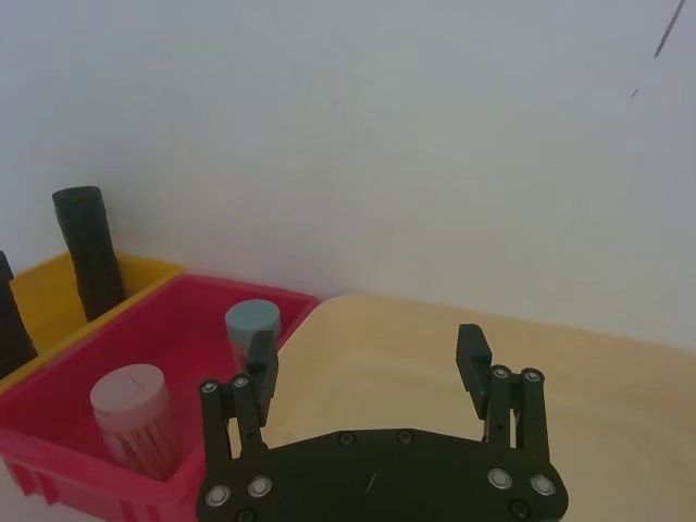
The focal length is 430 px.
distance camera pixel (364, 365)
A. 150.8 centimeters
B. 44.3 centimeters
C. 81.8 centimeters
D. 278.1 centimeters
B
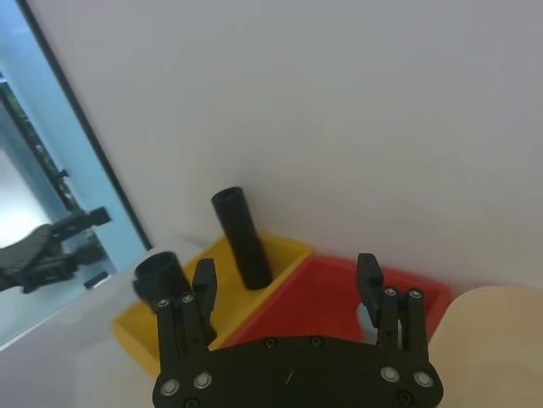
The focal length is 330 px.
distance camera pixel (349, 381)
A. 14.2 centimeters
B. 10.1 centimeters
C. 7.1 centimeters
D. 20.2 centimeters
B
